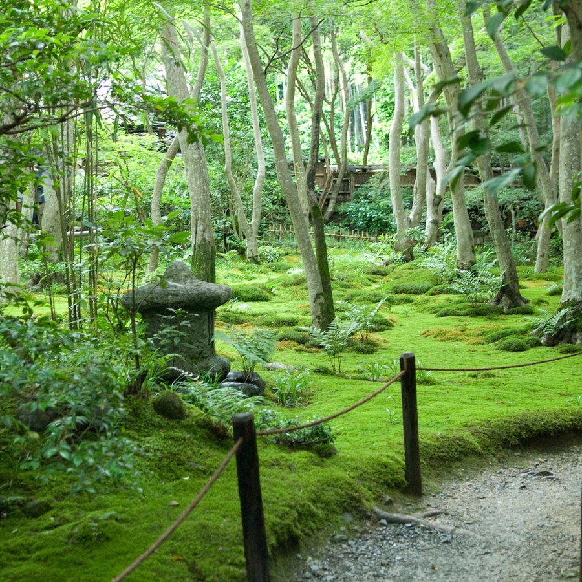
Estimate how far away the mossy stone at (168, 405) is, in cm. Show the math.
Opposite edges: (152, 405), (184, 405)
True size ≈ 20.3 cm
Size in the image = 184 − 152 = 32 px
Focal length ≈ 740 px
Distance = focal length × true size / size in the image = 740 × 20.3 / 32 = 469.4 cm
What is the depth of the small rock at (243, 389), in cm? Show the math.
Opposite edges: (219, 385), (261, 392)
True size ≈ 35.9 cm
Size in the image = √((261 − 219)² + (392 − 385)²) = 43 px
Distance = focal length × true size / size in the image = 740 × 35.9 / 43 = 617.8 cm
